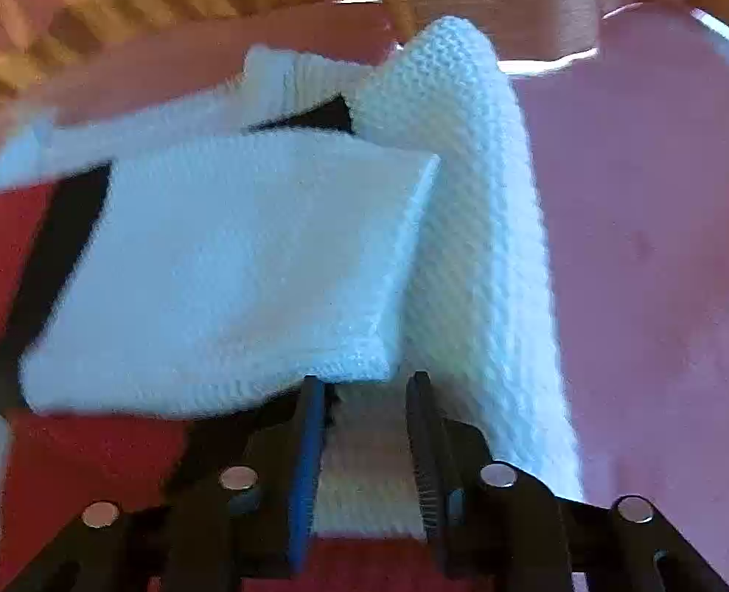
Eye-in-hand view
Question: Which is further into the scene, the point at (305, 394) or the point at (632, 306)?
Answer: The point at (632, 306).

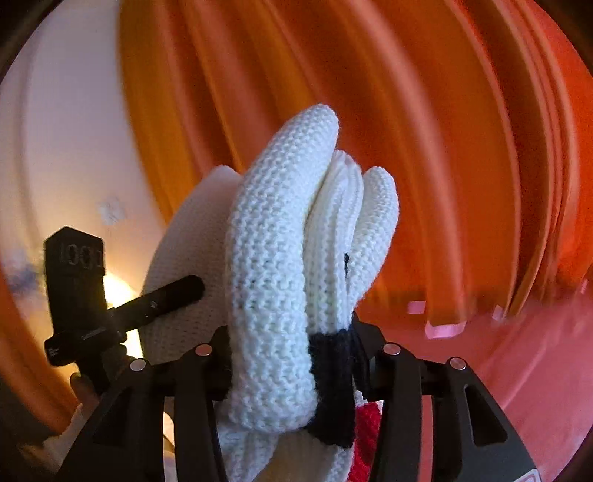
Question: Which is further into the scene, the point at (336, 315) or the point at (166, 179)?
Answer: The point at (166, 179).

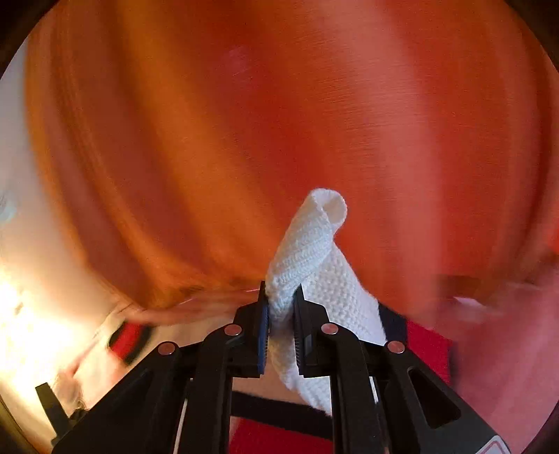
Question: Which is further into the scene, the point at (124, 242) or the point at (378, 205)?
Answer: The point at (124, 242).

